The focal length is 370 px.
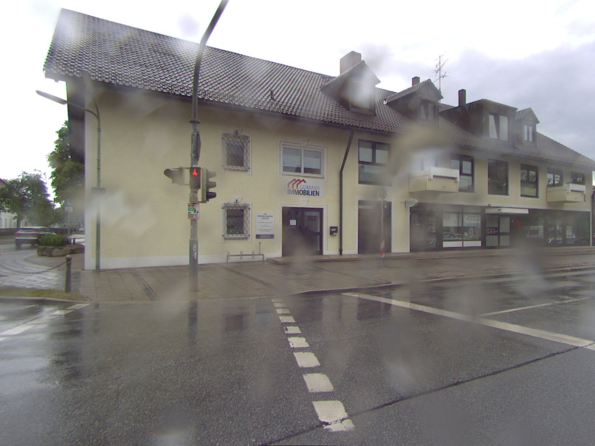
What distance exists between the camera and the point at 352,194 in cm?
1803

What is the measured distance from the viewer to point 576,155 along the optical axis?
28.6m

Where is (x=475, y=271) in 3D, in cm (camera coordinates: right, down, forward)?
(637, 165, 1306)

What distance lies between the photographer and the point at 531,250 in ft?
74.9

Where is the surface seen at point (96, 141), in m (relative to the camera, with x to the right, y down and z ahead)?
(-6.69, -2.62, 12.21)

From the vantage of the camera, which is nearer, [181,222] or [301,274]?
[301,274]

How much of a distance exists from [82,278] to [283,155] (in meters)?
9.31

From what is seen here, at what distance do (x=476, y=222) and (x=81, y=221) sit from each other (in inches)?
841

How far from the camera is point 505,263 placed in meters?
16.1

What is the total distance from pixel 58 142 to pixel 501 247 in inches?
1276

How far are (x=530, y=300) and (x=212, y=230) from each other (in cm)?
1086

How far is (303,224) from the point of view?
19.2 meters

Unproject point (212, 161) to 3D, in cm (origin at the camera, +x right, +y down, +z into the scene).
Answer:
(-340, -238, 1464)

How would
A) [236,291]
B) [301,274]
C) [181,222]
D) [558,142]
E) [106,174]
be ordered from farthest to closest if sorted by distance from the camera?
1. [558,142]
2. [236,291]
3. [181,222]
4. [106,174]
5. [301,274]

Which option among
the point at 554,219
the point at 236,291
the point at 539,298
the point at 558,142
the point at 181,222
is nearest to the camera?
the point at 539,298

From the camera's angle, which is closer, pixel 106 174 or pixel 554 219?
pixel 106 174

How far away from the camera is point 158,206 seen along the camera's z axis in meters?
13.6

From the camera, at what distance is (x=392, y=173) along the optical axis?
1933 cm

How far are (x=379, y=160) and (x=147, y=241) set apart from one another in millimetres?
11747

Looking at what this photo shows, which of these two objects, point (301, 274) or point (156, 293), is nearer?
point (301, 274)

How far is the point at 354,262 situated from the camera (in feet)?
47.2

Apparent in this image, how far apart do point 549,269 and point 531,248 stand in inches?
388

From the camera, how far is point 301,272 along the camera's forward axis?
1182 cm
